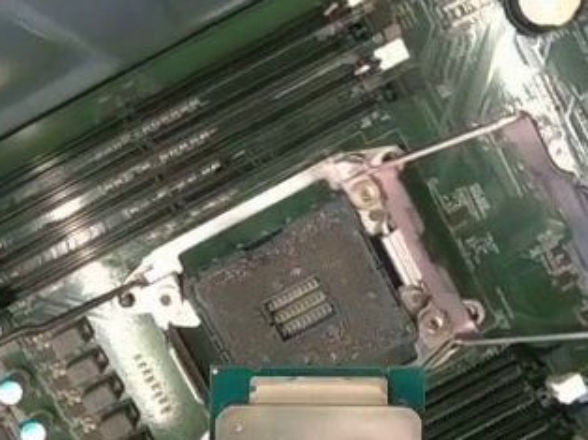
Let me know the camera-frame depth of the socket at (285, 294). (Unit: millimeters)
237
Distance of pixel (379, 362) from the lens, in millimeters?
241
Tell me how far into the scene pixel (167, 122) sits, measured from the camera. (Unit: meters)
0.231
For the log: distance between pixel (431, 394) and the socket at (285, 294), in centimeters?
5.7
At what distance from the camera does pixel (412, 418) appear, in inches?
6.2
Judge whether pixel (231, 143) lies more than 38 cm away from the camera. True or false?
false
